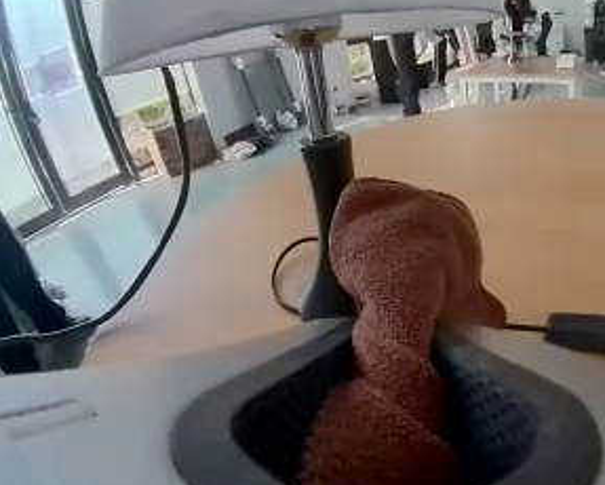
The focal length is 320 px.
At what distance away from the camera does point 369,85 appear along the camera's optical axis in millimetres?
4688

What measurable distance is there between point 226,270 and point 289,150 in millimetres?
2925

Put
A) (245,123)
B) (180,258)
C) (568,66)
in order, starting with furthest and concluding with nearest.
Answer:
(245,123)
(568,66)
(180,258)

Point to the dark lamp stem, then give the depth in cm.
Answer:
(317, 163), 21.4 cm

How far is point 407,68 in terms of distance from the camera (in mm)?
2977

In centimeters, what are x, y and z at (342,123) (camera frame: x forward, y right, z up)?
(372.6, 45.1, 145.3)

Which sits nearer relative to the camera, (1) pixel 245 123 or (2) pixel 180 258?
(2) pixel 180 258

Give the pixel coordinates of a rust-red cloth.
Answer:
(397, 270)

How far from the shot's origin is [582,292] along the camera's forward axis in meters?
0.18

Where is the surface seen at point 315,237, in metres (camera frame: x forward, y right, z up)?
(0.355, 0.013, 0.005)

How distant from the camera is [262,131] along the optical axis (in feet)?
11.73

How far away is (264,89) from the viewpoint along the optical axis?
356.6cm

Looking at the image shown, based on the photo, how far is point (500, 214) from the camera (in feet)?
0.94

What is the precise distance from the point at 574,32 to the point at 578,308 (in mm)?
7506

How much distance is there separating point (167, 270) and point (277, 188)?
0.20 metres

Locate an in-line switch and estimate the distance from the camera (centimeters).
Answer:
(587, 336), 14.9 centimeters

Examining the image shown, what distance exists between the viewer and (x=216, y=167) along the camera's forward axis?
10.847 feet

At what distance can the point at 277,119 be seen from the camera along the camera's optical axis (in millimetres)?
3621

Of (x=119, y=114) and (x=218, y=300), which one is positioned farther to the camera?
(x=119, y=114)

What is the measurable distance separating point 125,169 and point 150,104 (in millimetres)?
766
